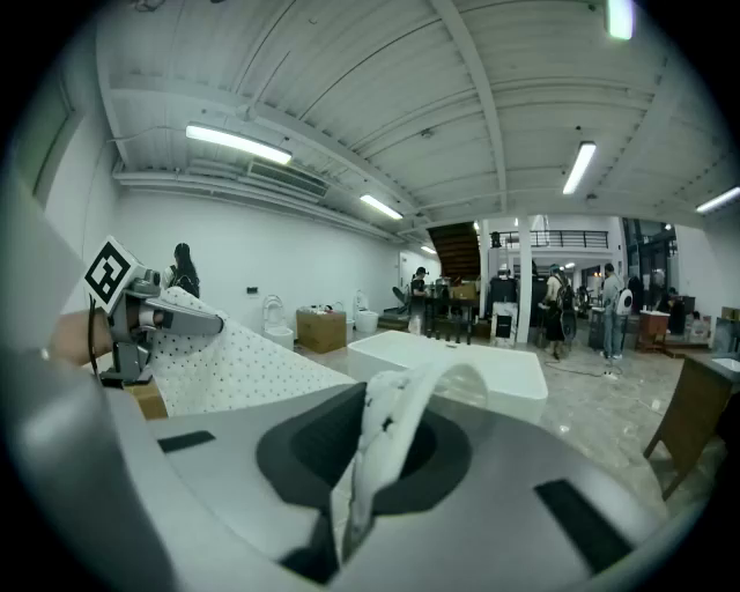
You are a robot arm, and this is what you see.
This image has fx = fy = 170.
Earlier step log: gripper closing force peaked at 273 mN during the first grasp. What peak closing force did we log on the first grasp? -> The peak closing force on the first grasp was 273 mN.
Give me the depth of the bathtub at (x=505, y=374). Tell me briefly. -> The camera is separated from the bathtub at (x=505, y=374) by 0.92 metres.
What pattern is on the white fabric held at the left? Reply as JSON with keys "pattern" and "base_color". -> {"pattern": "small dark dots", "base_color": "white"}
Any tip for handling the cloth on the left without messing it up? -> Grip it near an edge or corner and keep it lightly taut so it doesn't bunch up or snag.
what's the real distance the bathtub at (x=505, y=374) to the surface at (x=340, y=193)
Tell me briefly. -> Measured point to point, the bathtub at (x=505, y=374) and the surface at (x=340, y=193) are 3.56 metres apart.
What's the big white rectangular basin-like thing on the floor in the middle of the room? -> A bathtub
